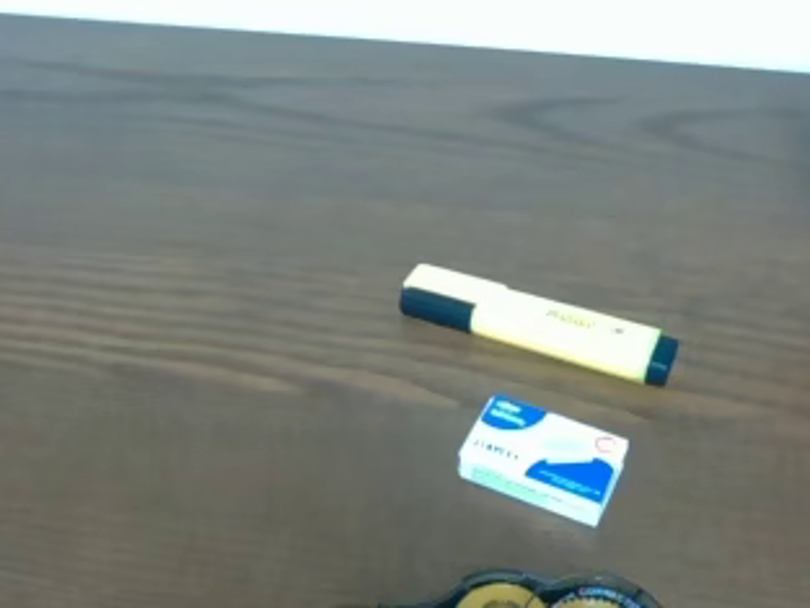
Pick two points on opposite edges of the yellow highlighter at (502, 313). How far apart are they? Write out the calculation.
Physical size ~ 11.4 cm
Endpoints: (405, 285), (671, 362)
Size in the image = sqrt((671 - 405)**2 + (362 - 285)**2) = 277 px
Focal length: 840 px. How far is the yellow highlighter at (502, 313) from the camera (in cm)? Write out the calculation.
Depth = focal length * physical size / size in the image = 840 * 11.4 / 277 = 34.6 cm
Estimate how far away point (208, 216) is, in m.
0.415
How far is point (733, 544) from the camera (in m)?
0.284
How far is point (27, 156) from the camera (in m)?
0.450
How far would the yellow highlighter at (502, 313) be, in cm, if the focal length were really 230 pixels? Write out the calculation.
Depth = focal length * physical size / size in the image = 230 * 11.4 / 277 = 9.5 cm
